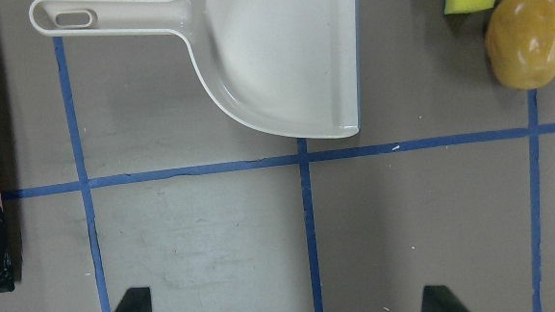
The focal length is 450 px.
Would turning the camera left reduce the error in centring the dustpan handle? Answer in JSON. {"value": "yes"}
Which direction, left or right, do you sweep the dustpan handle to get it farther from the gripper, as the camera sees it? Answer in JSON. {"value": "left"}
